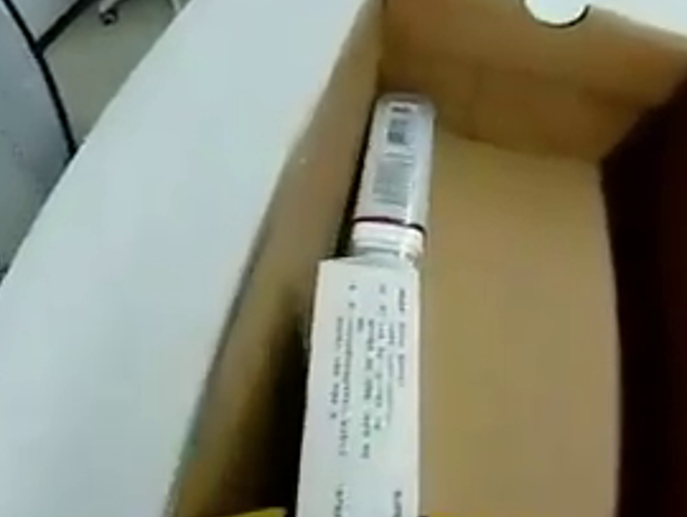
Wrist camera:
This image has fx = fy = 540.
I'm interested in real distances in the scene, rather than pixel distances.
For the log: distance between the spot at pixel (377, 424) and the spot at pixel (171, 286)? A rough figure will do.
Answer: 5 inches
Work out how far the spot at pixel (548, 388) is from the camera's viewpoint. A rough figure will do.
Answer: 7 inches
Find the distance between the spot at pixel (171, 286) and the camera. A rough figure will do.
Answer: 8 inches
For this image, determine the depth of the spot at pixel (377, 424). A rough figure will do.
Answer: 5 inches
